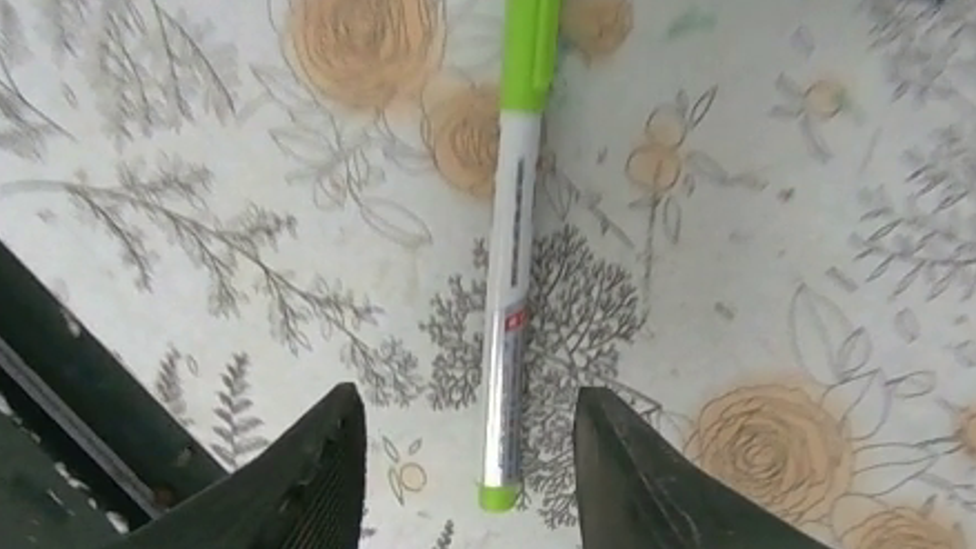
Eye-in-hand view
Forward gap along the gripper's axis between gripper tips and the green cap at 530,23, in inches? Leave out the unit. 4.3
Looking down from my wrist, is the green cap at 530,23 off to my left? nope
